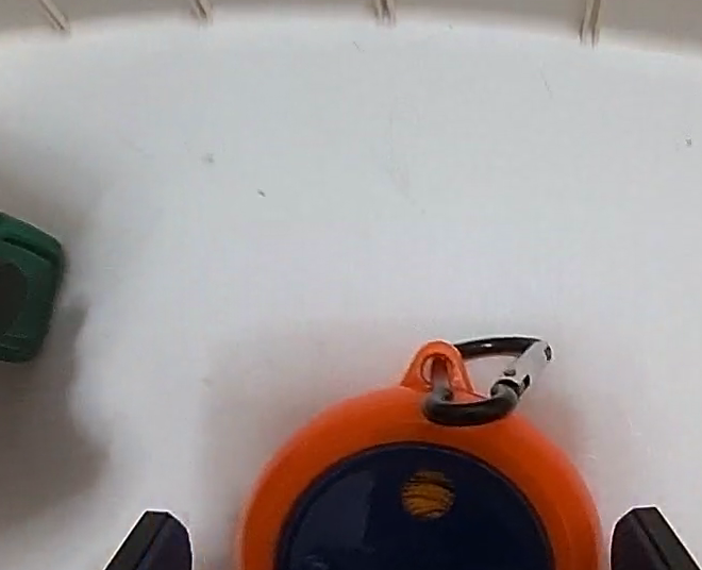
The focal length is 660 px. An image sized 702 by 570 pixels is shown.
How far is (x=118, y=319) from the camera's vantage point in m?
0.175

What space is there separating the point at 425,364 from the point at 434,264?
34 mm

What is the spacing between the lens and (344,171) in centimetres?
17.3

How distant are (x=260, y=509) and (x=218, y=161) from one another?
101 millimetres

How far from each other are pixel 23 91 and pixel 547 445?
8.01 inches

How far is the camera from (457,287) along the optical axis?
0.159 meters

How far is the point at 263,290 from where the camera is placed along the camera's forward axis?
0.554ft

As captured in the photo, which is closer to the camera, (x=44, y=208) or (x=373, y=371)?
(x=373, y=371)

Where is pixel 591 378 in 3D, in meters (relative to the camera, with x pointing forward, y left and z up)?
(0.147, -0.057, -0.022)

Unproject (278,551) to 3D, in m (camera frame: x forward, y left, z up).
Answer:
(0.118, 0.015, -0.050)

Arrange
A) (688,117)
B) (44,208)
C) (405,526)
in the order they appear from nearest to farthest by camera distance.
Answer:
(405,526) → (688,117) → (44,208)

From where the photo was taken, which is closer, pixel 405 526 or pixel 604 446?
pixel 405 526

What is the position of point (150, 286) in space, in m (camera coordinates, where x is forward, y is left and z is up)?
(0.176, 0.055, 0.000)

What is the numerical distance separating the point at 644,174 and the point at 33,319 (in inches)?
6.67

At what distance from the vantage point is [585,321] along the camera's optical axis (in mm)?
151

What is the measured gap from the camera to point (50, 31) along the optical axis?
20.9 cm

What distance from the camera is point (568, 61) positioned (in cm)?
16.9

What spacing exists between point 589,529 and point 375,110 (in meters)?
0.120

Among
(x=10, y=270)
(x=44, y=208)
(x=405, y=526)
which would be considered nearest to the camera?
(x=405, y=526)

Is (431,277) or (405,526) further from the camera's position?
(431,277)

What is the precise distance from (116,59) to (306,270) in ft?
0.340

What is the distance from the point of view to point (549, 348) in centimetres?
14.9

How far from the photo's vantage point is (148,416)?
167mm
